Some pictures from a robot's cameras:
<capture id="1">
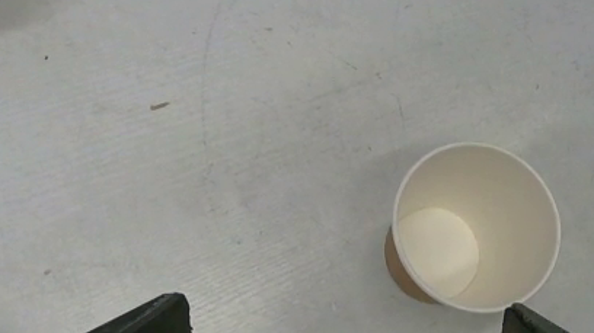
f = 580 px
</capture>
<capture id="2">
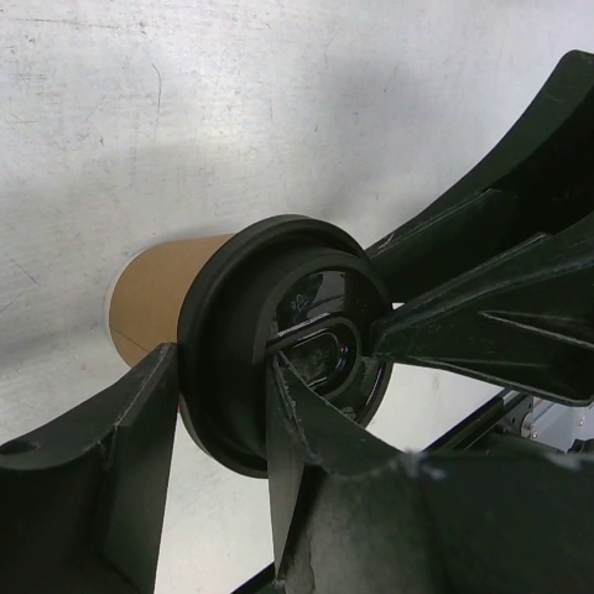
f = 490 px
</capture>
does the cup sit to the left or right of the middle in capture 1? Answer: Right
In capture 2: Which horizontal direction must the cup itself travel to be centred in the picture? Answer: Right
